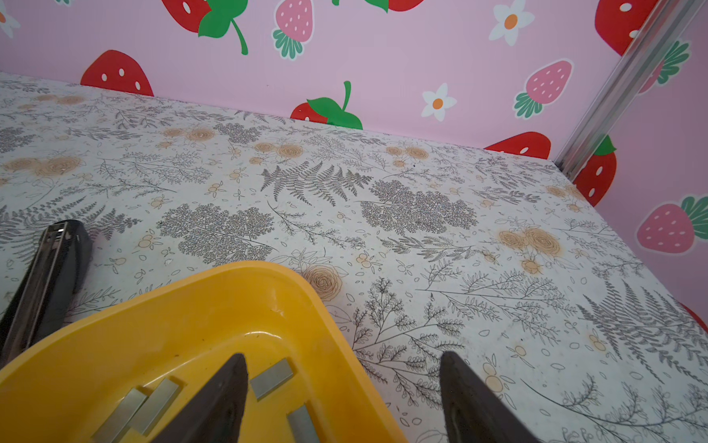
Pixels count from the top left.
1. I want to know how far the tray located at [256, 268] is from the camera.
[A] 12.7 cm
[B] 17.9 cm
B
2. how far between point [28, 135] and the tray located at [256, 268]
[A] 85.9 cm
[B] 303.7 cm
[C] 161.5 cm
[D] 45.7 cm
D
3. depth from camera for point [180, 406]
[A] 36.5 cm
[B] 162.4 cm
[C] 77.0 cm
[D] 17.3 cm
D
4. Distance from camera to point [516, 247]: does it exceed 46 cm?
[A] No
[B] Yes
A
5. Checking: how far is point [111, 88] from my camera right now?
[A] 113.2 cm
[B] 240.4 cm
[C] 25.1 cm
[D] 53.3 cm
D
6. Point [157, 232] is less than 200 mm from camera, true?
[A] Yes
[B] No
B
